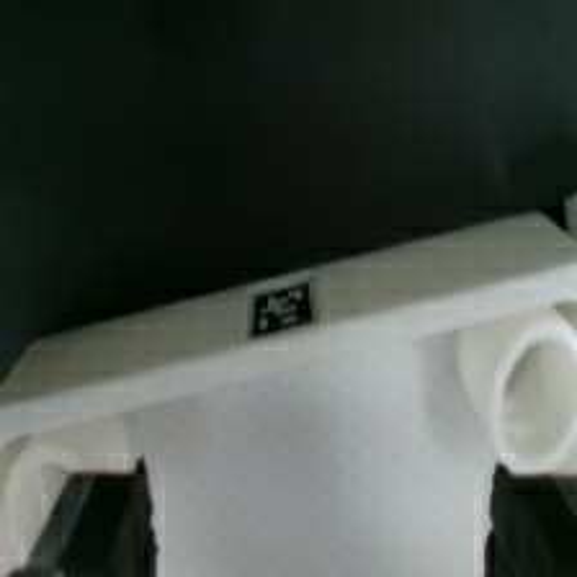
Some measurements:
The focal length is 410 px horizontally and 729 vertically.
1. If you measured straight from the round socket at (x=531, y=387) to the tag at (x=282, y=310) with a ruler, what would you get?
0.095 metres
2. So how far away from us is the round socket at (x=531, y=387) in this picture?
0.152 metres
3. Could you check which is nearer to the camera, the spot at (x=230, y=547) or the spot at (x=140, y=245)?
the spot at (x=140, y=245)
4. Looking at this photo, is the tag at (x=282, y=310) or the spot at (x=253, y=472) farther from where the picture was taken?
the spot at (x=253, y=472)
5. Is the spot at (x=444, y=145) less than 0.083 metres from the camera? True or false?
false
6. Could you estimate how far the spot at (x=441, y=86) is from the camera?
0.141 metres
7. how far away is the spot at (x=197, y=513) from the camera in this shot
0.170 metres
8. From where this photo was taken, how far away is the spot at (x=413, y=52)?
0.139 metres
